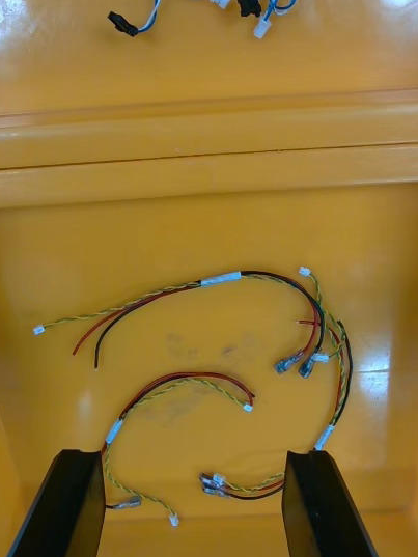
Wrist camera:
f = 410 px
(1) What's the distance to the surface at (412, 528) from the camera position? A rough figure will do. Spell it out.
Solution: twelve inches
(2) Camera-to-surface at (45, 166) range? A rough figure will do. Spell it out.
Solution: six inches
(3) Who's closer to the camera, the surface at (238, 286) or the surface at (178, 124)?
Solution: the surface at (178, 124)
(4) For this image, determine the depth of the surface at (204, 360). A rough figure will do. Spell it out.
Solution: eleven inches
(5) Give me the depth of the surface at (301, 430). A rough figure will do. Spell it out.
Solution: twelve inches
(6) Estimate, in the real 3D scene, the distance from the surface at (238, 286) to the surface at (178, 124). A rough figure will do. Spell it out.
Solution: five inches
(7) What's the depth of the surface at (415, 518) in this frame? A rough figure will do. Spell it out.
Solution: thirteen inches
